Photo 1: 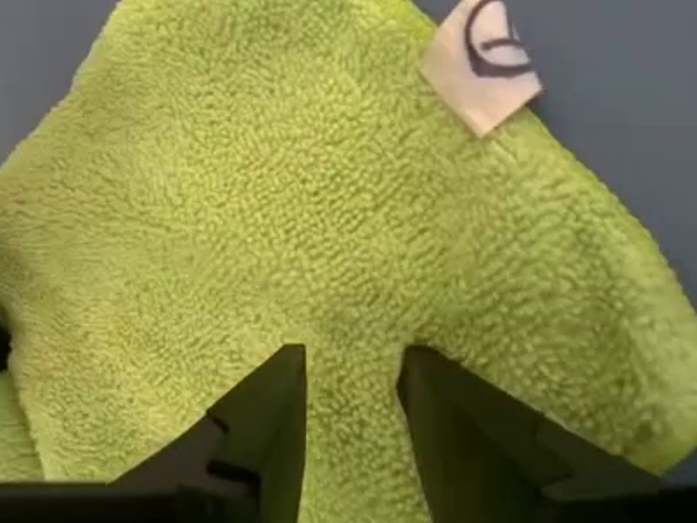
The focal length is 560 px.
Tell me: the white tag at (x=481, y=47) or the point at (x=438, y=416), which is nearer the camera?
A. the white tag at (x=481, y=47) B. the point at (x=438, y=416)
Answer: B. the point at (x=438, y=416)
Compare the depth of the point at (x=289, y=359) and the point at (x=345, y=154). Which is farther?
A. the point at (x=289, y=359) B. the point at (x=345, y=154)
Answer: B. the point at (x=345, y=154)
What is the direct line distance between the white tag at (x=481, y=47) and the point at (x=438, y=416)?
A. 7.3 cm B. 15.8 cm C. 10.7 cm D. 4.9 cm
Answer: A. 7.3 cm
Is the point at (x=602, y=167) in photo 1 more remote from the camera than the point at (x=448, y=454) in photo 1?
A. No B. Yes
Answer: B. Yes
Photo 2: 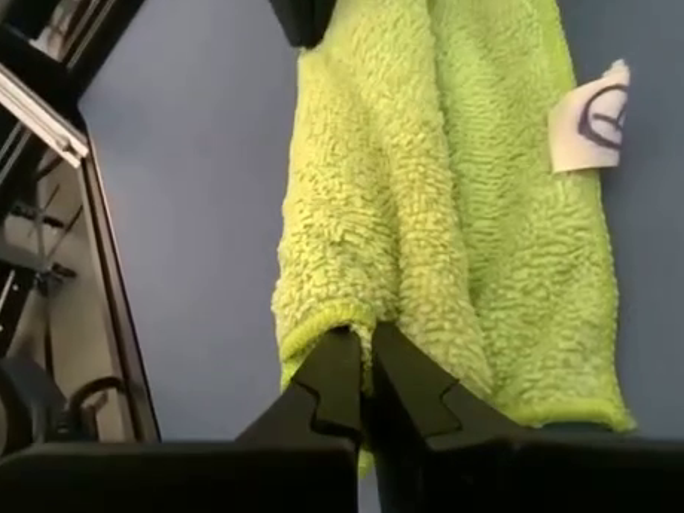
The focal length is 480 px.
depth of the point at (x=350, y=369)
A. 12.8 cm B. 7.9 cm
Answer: B. 7.9 cm
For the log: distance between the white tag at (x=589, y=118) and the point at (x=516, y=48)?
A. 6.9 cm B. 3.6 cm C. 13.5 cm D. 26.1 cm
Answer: B. 3.6 cm
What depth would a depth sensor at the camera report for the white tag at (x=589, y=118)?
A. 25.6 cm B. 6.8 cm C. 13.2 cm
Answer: C. 13.2 cm
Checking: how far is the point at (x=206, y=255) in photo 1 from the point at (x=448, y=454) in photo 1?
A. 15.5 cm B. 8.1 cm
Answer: B. 8.1 cm
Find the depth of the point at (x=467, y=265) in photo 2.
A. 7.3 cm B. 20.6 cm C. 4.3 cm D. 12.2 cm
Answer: D. 12.2 cm
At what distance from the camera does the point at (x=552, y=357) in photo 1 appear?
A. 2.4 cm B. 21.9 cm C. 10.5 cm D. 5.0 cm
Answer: C. 10.5 cm
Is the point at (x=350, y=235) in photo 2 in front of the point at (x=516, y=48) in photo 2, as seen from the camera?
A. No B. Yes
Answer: B. Yes
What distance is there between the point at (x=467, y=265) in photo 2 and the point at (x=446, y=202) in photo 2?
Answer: 1.6 cm
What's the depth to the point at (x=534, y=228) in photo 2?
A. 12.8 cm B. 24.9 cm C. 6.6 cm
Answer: A. 12.8 cm
